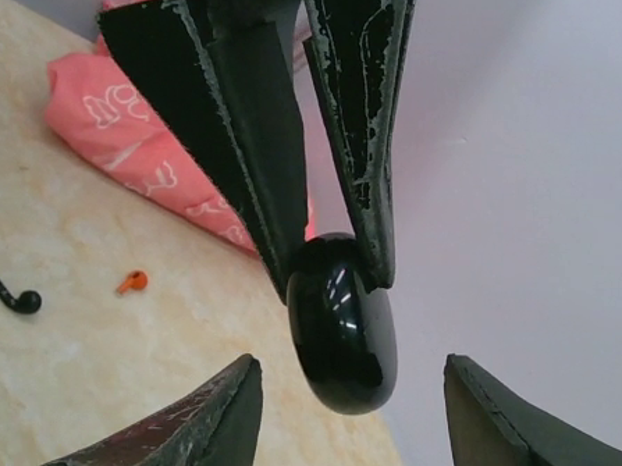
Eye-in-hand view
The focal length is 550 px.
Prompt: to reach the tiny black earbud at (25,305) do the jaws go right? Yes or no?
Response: no

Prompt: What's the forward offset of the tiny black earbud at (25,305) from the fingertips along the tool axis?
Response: approx. 13.5 cm

